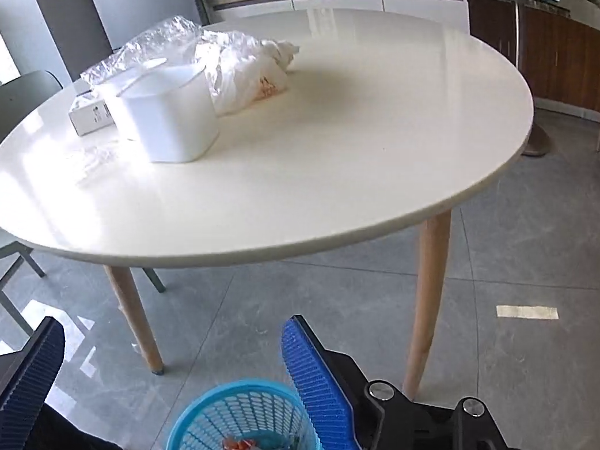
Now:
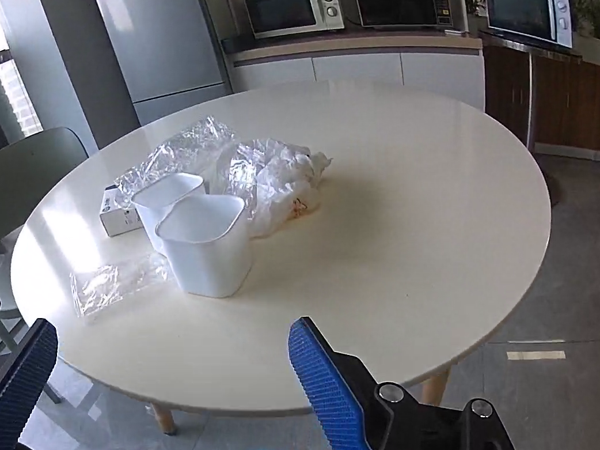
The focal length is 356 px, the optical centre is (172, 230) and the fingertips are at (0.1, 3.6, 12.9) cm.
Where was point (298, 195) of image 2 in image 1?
[264, 71]
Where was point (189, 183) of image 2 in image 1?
[153, 65]
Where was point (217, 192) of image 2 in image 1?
[180, 66]
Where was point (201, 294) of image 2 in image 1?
[167, 161]
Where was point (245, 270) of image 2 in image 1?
[211, 136]
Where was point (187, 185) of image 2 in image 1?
[151, 66]
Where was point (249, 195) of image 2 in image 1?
[215, 75]
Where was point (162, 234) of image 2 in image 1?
[123, 96]
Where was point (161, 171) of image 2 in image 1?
[127, 63]
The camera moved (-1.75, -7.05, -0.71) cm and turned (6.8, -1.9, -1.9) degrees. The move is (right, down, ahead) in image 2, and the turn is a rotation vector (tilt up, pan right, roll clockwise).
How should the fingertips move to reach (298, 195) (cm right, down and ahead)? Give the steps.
Match in image 1: (264, 71)
Lens distortion: too large to triangulate
Depth ≈ 30.5 cm
Right of the camera ≈ 11.4 cm
Down from the camera ≈ -3.2 cm
Offset = (right, down, depth) − fingertips = (11.4, -3.2, 30.5) − (0.1, 3.6, 12.9) = (11.3, -6.8, 17.6) cm
Between the fingers? no
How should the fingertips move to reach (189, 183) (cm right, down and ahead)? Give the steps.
Match in image 1: (153, 65)
Lens distortion: too large to triangulate
Depth ≈ 32.2 cm
Right of the camera = (x − centre x) × depth ÷ focal length = (189 − 172) × 32.2 ÷ 356 = 1.5 cm
Down from the camera = (y − centre y) × depth ÷ focal length = (183 − 230) × 32.2 ÷ 356 = -4.3 cm
Offset = (right, down, depth) − fingertips = (1.5, -4.3, 32.2) − (0.1, 3.6, 12.9) = (1.4, -7.9, 19.3) cm
Between the fingers? no
